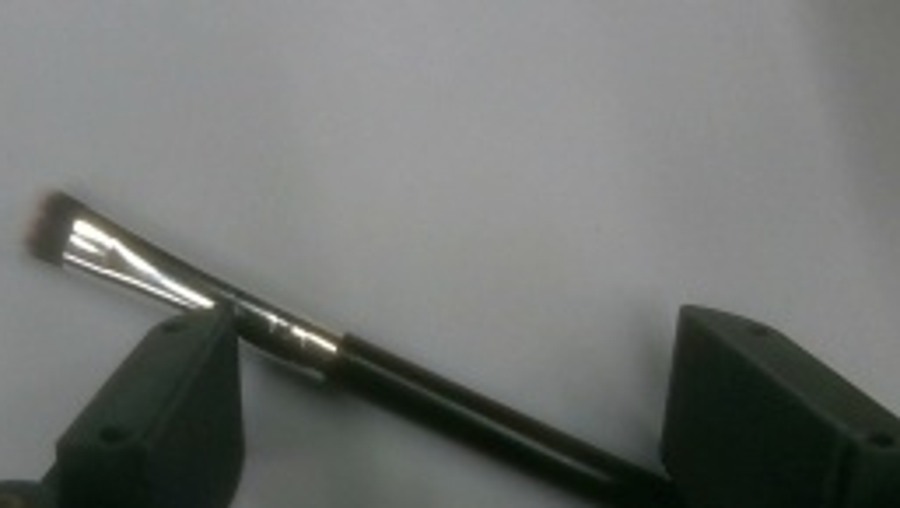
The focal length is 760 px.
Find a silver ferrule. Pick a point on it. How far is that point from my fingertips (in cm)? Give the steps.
Where the fingertips would meet: pixel (444, 353), depth: about 11.2 cm
Silver ferrule: pixel (103, 250), depth: about 11.3 cm
Forward = object depth - fingertip depth = 11.3 - 11.2 = 0.1 cm
Right of the fingertips: about -5.0 cm
Down from the fingertips: about -1.5 cm
Total distance = sqrt(forward^2 + right^2 + down^2) = sqrt(0.1^2 + (-5.0)^2 + (-1.5)^2) = 5.2 cm
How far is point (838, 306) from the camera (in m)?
0.113
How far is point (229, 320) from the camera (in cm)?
9.0
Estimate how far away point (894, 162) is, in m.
0.116
